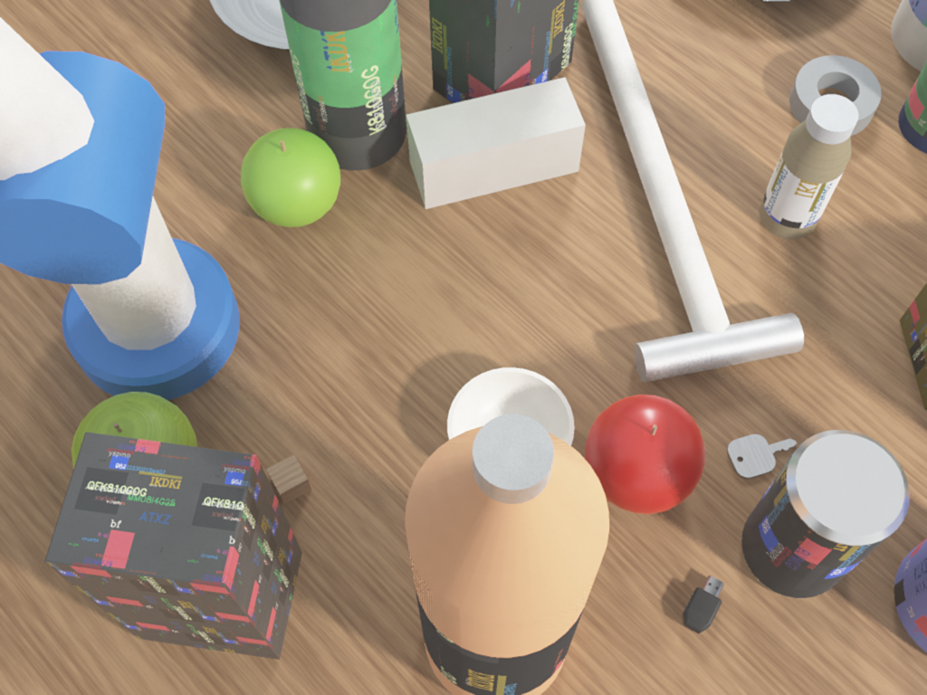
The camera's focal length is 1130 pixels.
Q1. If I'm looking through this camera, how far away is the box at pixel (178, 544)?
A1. about 54.2 cm

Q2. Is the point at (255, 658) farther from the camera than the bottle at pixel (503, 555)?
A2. yes

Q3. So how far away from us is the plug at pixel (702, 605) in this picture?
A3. about 68.8 cm

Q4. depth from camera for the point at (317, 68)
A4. about 75.1 cm

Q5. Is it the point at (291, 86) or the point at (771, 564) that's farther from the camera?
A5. the point at (291, 86)

